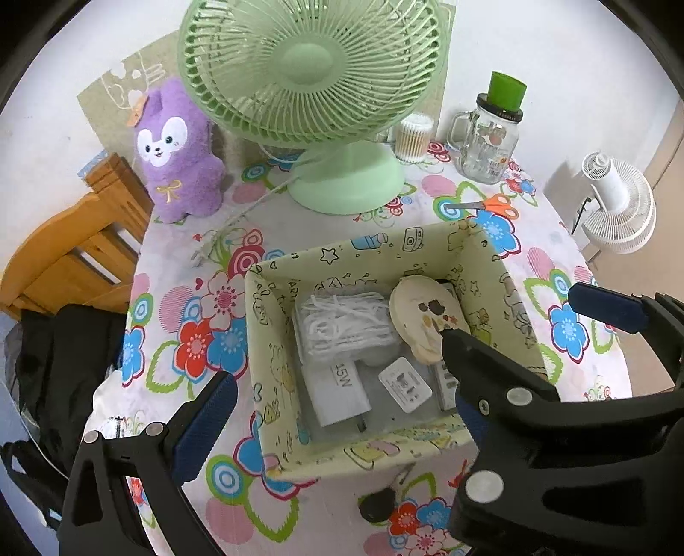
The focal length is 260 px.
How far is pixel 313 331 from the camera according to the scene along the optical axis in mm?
204

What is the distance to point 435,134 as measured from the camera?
41.0cm

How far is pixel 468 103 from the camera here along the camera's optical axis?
1.139 ft

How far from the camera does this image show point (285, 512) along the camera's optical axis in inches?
7.37

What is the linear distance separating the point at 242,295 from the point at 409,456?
0.243m

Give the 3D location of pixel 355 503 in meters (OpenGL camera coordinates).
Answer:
(0.010, -0.192, -0.191)

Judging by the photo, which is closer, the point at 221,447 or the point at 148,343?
the point at 221,447

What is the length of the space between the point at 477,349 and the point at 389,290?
6.85 inches

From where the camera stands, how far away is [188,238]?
337mm

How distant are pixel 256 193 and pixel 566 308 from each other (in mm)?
480

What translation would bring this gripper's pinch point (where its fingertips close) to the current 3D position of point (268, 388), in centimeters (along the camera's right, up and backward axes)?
(-4.9, -2.3, -2.6)

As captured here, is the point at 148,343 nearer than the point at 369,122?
No

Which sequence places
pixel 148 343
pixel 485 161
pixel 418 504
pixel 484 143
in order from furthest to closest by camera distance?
pixel 485 161 > pixel 484 143 > pixel 148 343 > pixel 418 504

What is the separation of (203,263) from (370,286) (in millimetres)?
229

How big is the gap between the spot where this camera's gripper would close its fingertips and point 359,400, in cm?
8.6

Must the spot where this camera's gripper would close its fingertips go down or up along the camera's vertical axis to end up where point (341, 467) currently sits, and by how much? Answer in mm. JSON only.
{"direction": "down", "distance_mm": 63}

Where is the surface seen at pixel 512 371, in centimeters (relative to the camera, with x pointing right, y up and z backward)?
(4.7, -2.1, -6.1)

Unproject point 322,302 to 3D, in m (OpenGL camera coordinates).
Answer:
(-0.018, -0.003, -0.212)

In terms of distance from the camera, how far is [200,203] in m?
0.328

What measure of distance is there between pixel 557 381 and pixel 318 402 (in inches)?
10.74

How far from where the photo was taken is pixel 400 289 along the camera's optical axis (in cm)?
21.5

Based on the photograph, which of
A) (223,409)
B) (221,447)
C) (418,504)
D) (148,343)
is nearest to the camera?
(223,409)

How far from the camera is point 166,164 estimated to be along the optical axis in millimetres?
260

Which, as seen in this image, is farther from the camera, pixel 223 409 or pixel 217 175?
pixel 217 175

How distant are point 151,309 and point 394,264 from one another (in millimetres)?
317

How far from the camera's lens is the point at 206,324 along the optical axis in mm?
276

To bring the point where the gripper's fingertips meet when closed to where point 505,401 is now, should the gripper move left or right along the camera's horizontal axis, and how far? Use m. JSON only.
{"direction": "right", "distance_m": 0.039}
